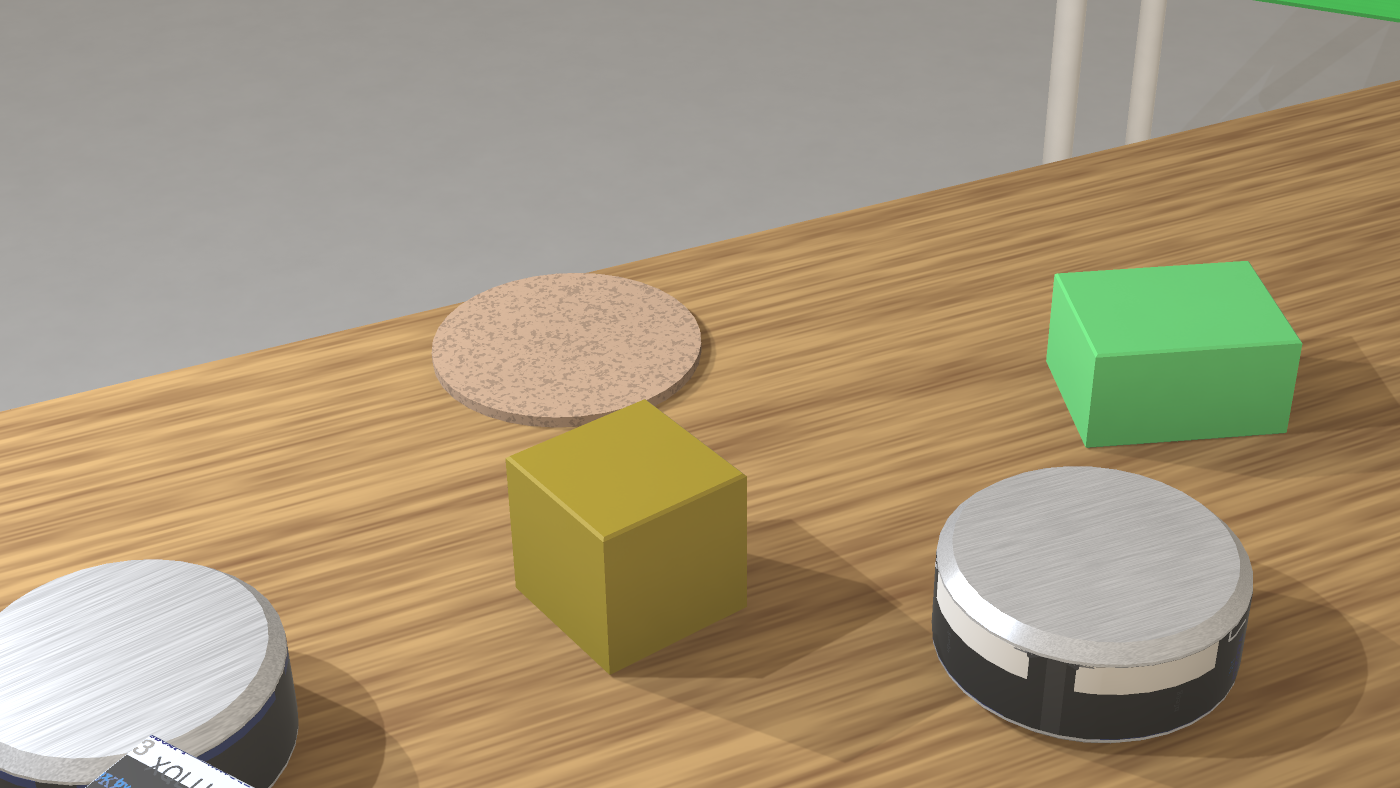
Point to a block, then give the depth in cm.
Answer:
(628, 533), 54.9 cm

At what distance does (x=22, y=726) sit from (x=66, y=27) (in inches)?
100.74

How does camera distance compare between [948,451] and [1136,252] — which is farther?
[1136,252]

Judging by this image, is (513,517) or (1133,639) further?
(513,517)

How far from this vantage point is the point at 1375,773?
21.12 inches

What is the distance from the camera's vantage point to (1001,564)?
0.554 meters

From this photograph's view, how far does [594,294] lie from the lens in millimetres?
734

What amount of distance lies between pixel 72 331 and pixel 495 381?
1.648 m

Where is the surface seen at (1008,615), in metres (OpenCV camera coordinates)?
(0.080, 0.058, 0.537)

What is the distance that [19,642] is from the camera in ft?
1.748

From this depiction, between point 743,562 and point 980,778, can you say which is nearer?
point 980,778

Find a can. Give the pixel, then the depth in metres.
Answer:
(1090, 604), 0.540 metres

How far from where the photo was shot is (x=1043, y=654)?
0.530m

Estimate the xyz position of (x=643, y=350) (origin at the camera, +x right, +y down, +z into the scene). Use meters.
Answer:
(-0.019, -0.015, 0.703)

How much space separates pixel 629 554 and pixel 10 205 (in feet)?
6.833

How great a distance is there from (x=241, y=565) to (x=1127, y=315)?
0.940ft

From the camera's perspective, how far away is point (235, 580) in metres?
0.553

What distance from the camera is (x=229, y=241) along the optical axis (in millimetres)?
2378

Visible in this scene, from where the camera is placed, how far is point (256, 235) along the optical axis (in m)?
2.389
